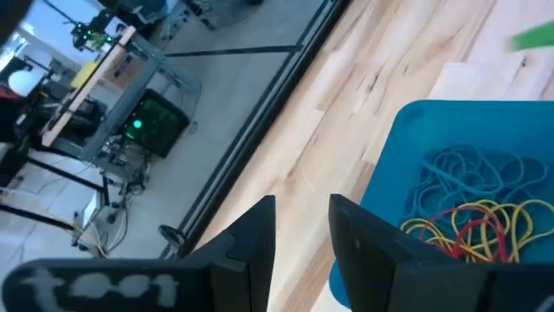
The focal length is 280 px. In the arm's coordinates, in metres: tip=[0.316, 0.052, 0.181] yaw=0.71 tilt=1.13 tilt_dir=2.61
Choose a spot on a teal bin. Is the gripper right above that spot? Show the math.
Teal bin: at (506, 128)
Where the gripper would land: (421, 300)
Offset right in the picture ≈ 0.108 m
Offset up in the picture ≈ 0.105 m
Picture right, in the arm's axes = (cos(yaw), sin(yaw)) = (cos(0.71), sin(0.71)) = (0.758, 0.652)
Picture up, in the arm's axes = (-sin(yaw), cos(yaw)) = (-0.652, 0.758)
Move = offset right × picture right + offset up × picture up = 0.108 × (0.758, 0.652) + 0.105 × (-0.652, 0.758) = (0.013, 0.150) m
Goal = tip + move = (0.316, 0.052) + (0.013, 0.150) = (0.329, 0.202) m
Distance to move = √(0.013² + 0.150²) = 0.151 m
Lined up (within 0.02 m)? 0.151 ≥ 0.02, so no
